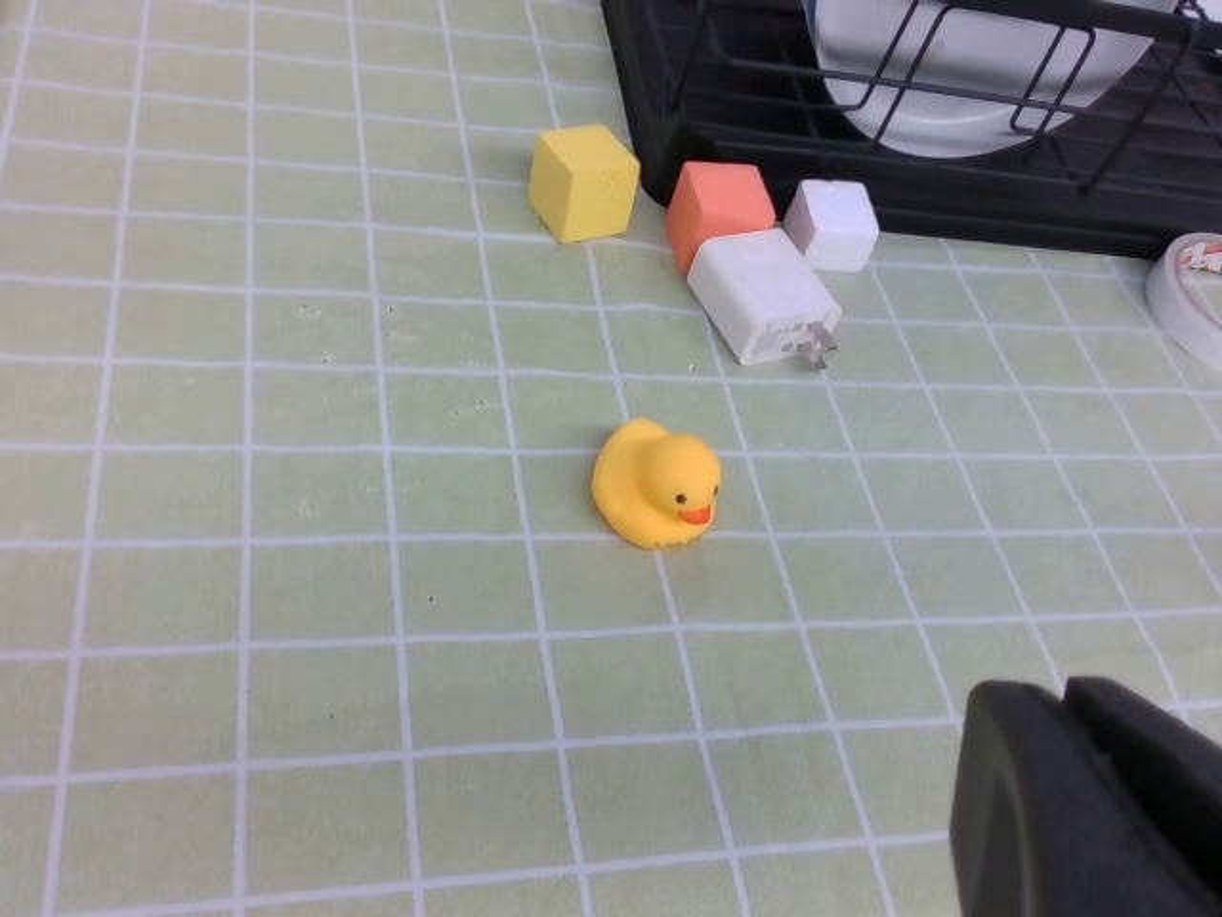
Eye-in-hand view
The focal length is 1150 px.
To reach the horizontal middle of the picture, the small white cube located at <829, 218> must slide left.
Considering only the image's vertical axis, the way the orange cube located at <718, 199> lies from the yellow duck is up.
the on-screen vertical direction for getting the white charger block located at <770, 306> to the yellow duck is down
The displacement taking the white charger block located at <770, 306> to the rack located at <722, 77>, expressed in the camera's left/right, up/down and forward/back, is 11 millimetres left, 128 millimetres up and 94 millimetres forward.
